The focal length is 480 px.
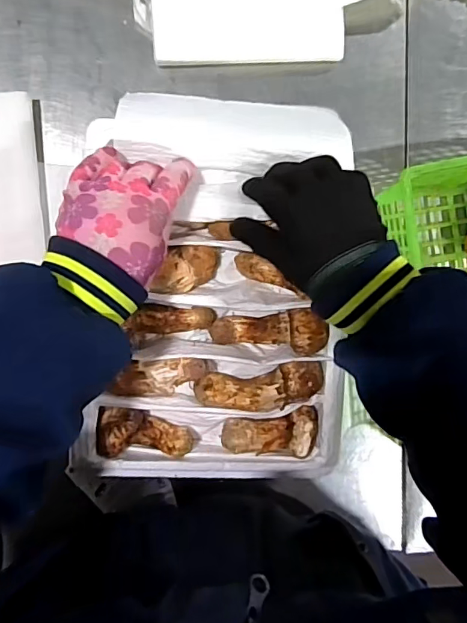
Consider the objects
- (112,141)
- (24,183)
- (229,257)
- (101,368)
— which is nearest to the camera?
(101,368)

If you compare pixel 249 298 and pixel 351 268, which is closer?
pixel 351 268

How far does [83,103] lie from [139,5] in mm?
116

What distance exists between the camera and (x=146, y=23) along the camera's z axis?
472 mm

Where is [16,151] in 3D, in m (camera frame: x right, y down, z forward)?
(-0.217, -0.160, 0.460)

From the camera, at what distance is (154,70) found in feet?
1.596

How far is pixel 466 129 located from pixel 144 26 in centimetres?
38.6

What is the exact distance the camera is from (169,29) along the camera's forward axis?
0.473m

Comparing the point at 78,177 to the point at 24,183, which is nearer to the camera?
the point at 78,177

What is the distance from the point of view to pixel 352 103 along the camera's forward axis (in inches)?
20.55

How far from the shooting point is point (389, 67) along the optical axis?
0.530 meters

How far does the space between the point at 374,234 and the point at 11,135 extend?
1.182 ft

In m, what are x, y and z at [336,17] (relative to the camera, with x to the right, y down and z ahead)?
(0.111, -0.315, 0.489)

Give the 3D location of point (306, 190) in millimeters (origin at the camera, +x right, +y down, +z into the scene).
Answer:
(55, -91, 356)

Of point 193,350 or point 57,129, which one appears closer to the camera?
point 193,350

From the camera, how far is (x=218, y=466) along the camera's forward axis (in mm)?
422

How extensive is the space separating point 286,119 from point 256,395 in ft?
0.820

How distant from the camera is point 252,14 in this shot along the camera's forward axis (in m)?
0.485

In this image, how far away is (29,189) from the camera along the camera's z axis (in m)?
0.473

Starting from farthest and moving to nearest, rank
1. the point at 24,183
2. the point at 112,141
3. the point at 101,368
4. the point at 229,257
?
the point at 24,183
the point at 229,257
the point at 112,141
the point at 101,368

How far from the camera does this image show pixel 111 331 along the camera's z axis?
0.314 metres

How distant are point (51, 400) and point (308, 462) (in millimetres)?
240

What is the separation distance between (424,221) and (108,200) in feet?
1.280
